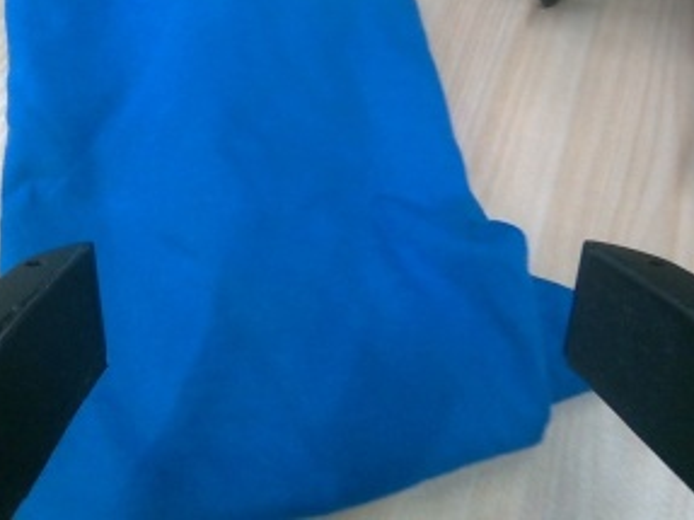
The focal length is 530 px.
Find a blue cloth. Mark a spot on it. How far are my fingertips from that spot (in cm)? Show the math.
Where the fingertips would meet: at (325, 264), depth ≈ 11.4 cm
Blue cloth: at (334, 325), depth ≈ 13.7 cm
Forward = object depth - fingertip depth = 13.7 - 11.4 = 2.3 cm
Right of the fingertips ≈ 0.4 cm
Down from the fingertips ≈ 1.7 cm
Straight-line distance = √(forward² + right² + down²) = √(2.3² + 0.4² + 1.7²) = 2.9 cm
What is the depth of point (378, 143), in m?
0.169
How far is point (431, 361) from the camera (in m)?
0.131
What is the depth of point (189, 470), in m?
0.121
